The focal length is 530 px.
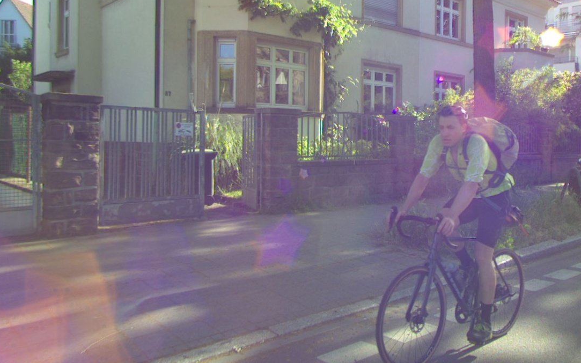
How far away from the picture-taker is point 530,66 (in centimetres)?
2187

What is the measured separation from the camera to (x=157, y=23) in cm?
1328

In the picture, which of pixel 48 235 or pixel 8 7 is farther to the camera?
pixel 8 7

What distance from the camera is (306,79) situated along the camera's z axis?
48.3 feet

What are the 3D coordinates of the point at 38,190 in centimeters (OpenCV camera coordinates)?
(-324, 9, 729)

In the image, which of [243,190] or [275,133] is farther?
[243,190]

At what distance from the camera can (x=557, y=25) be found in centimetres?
3933

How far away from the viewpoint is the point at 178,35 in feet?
44.1

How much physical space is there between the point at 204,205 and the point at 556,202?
6.24 meters

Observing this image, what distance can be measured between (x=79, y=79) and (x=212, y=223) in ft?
33.6

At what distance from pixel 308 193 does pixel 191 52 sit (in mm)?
5896

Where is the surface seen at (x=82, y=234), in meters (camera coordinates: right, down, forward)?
(-2.71, 0.66, 7.38)

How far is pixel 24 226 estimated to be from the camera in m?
7.26

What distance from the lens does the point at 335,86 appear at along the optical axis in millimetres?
16572

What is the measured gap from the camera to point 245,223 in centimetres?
818

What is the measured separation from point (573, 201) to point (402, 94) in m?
9.94

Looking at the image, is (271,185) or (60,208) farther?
(271,185)

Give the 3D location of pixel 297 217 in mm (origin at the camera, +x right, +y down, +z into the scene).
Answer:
(129, 565, 8763)

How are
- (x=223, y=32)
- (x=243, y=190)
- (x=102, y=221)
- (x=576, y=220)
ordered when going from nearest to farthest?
(x=102, y=221) → (x=576, y=220) → (x=243, y=190) → (x=223, y=32)

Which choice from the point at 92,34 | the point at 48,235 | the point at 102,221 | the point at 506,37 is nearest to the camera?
the point at 48,235

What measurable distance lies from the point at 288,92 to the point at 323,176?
8508mm

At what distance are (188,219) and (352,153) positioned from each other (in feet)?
14.3

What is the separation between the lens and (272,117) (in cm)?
927
